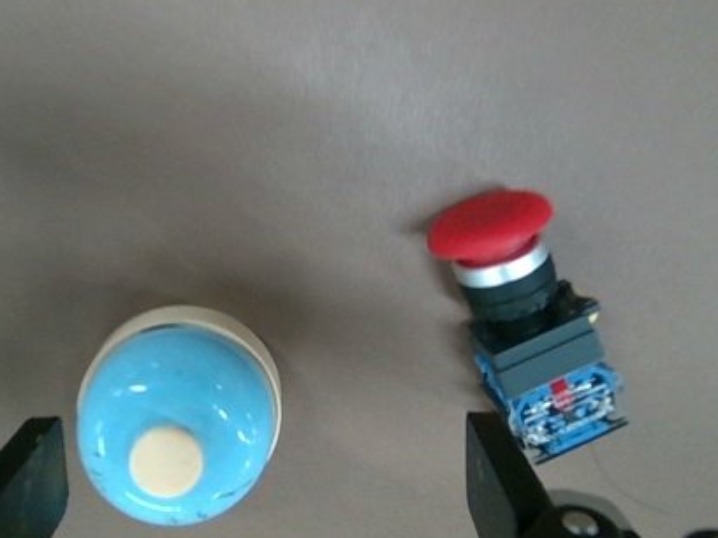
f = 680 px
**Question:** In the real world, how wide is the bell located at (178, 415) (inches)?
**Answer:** Approx. 2.4 inches

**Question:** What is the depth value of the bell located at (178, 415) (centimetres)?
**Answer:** Approx. 18.7 centimetres

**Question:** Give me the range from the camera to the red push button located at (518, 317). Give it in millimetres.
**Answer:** Approx. 197 millimetres

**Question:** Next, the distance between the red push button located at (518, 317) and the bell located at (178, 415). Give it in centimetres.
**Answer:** Approx. 10.0 centimetres

